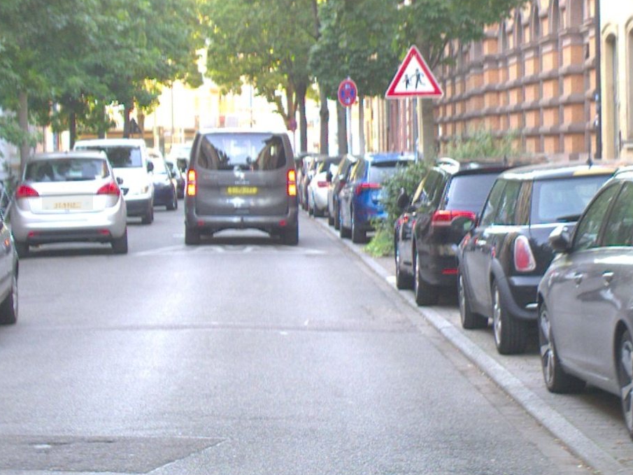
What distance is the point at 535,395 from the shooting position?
15527 mm

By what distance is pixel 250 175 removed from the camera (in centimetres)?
3807

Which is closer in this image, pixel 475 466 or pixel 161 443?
pixel 475 466

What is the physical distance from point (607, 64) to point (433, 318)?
25.6 m

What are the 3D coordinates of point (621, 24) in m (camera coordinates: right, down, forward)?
(5.52, -3.83, 43.38)

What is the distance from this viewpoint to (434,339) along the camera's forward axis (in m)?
20.2

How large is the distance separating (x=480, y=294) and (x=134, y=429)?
24.5 feet

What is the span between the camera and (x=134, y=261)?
107 feet

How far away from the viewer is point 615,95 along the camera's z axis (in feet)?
144

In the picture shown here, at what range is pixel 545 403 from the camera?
14.9 m

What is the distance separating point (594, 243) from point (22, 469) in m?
4.35

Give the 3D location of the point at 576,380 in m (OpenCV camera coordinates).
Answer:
(1.67, 0.91, 15.44)

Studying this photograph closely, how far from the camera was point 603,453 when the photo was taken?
1254cm

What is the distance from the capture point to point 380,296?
83.2 feet

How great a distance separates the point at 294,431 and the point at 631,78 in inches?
1193

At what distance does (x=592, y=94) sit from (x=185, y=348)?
2920cm

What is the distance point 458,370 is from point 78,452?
5.15 meters

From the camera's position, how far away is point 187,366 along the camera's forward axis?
1760cm

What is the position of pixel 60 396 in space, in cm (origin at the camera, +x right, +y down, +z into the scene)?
(-167, 103, 1567)
